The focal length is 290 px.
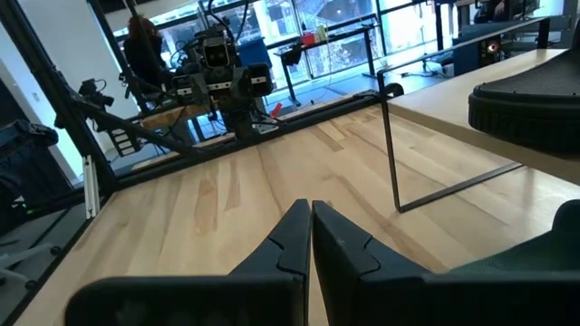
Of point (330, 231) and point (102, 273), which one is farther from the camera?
point (102, 273)

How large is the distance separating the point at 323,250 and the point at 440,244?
279 millimetres

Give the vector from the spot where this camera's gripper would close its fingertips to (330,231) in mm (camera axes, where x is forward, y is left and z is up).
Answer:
(-30, -1, 0)

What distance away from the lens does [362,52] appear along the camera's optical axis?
4.33 meters

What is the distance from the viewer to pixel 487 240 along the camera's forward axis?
0.978ft

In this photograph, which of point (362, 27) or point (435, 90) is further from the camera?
point (362, 27)

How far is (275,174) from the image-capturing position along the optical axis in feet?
1.89

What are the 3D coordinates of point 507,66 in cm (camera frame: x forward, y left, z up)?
(31.4, -23.5, 10.3)

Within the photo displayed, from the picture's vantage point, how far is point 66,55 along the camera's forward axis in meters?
2.88

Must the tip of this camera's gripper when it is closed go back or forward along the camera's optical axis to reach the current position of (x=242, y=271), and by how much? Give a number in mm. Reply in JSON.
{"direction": "back", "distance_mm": 48}

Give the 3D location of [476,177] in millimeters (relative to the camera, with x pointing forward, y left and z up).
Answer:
(396, -253, -21)

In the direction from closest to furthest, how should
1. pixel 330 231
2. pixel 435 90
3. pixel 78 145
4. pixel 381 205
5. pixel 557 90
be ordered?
1. pixel 330 231
2. pixel 557 90
3. pixel 435 90
4. pixel 381 205
5. pixel 78 145

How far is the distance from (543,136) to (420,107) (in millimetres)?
136

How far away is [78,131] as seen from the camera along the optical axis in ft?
2.20

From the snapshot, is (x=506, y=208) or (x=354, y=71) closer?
(x=506, y=208)

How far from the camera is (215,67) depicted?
0.56 meters

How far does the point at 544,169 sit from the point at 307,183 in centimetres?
36.5

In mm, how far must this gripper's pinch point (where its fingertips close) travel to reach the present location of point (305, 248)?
40

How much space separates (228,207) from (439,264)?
0.33 metres

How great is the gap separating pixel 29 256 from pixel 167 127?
1.28 meters

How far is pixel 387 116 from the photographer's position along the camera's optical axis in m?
0.32

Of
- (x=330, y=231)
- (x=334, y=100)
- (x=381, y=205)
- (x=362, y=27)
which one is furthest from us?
(x=362, y=27)

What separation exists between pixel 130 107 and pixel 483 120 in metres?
2.45

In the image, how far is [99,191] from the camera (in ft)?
2.38

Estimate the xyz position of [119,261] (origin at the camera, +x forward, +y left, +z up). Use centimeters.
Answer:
(44.9, 25.9, -15.1)

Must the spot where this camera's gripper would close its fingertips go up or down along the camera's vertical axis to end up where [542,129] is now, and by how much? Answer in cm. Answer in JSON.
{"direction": "up", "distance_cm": 3.5}

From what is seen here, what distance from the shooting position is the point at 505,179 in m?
0.38
